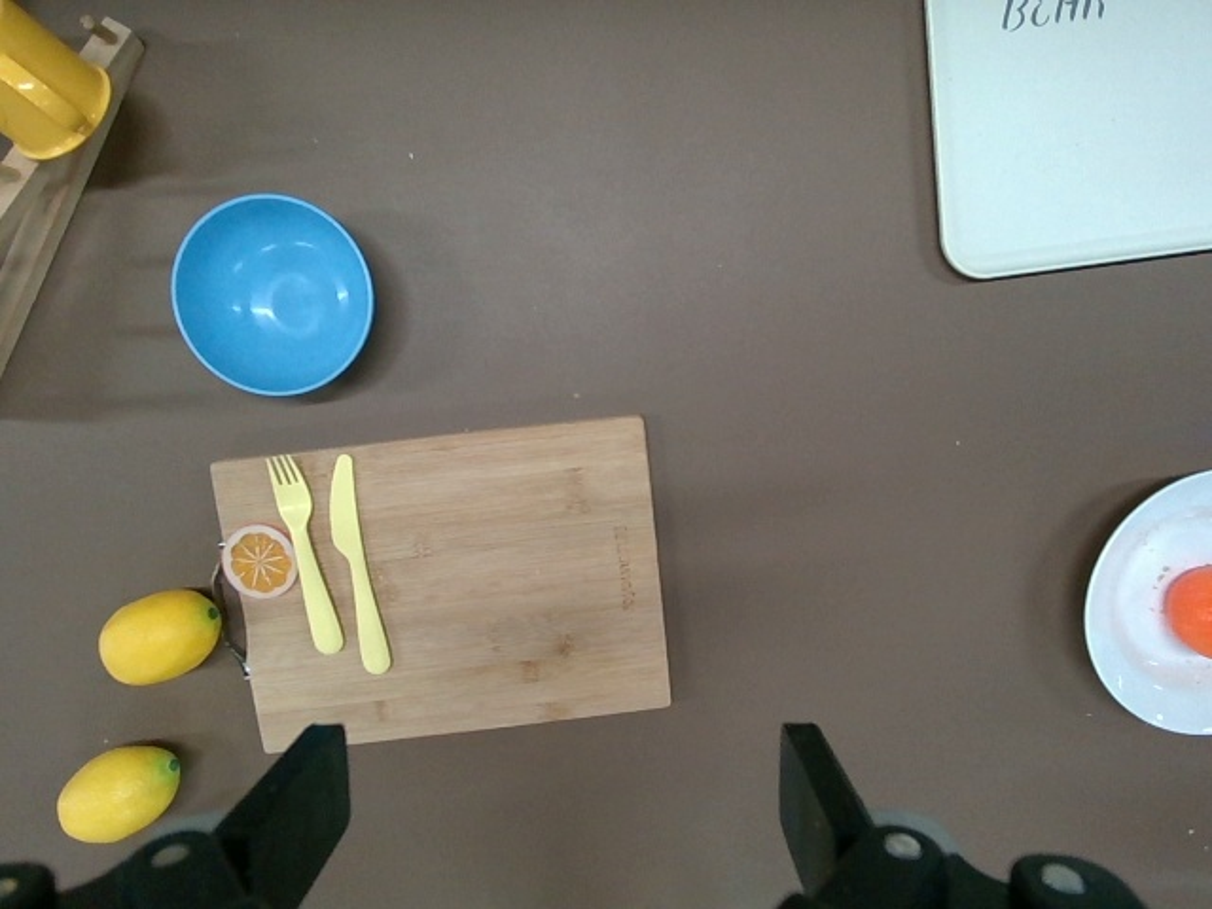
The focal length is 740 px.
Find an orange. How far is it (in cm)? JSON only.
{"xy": [258, 553], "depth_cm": 55.5}
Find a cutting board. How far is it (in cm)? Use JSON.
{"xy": [512, 538], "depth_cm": 56.7}
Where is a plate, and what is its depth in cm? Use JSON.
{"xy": [1146, 667], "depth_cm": 61.2}
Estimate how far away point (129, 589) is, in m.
0.572
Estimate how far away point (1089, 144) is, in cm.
55.8
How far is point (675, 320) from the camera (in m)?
0.564
